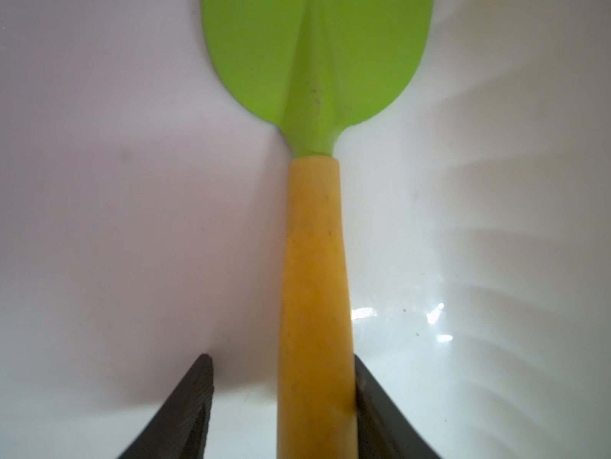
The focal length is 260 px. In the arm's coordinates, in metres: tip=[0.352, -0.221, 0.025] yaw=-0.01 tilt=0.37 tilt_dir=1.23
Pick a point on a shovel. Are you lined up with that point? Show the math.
Shovel: at (314, 278)
Spot straight below the gripper: (276, 370)
Offset right in the image ≈ 0.010 m
Offset up in the image ≈ 0.037 m
Image right, in the arm's axes = (cos(yaw), sin(yaw)) = (cos(-0.01), sin(-0.01)) = (1.000, -0.010)
Image up, in the arm's axes = (-sin(yaw), cos(yaw)) = (0.010, 1.000)
Move = offset right * image right + offset up * image up = 0.010 * (1.000, -0.010) + 0.037 * (0.010, 1.000) = (0.010, 0.037) m
Target = tip + move = (0.352, -0.221) + (0.010, 0.037) = (0.362, -0.184) m
Length of the move = sqrt(0.010^2 + 0.037^2) = 0.038 m
Lined up (within 0.02 m)? 0.038 >= 0.02, so no
